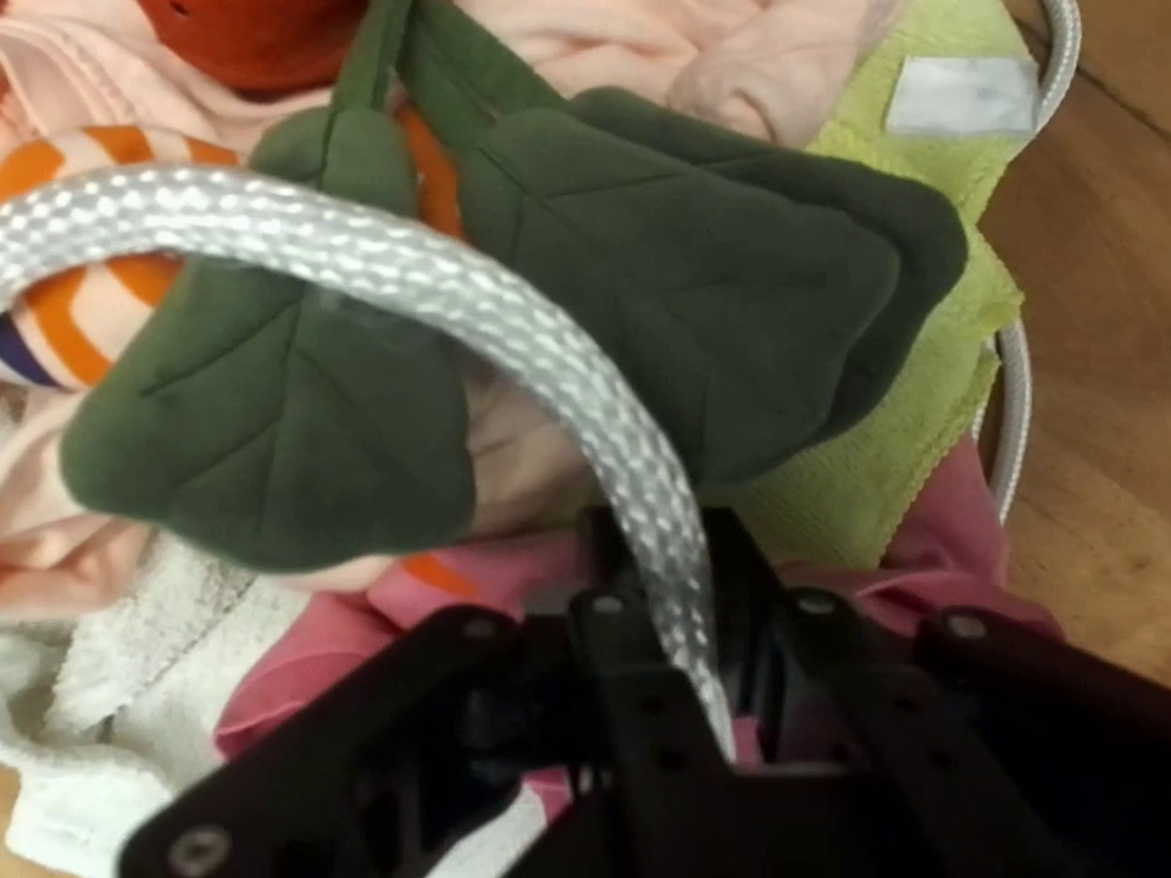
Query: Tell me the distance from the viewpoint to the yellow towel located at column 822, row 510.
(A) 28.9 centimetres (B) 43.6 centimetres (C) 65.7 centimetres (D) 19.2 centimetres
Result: D
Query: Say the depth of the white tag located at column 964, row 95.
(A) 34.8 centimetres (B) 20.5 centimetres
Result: B
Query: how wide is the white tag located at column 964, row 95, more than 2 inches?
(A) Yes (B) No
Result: B
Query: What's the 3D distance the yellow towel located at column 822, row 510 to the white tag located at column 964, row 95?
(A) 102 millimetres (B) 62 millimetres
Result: A
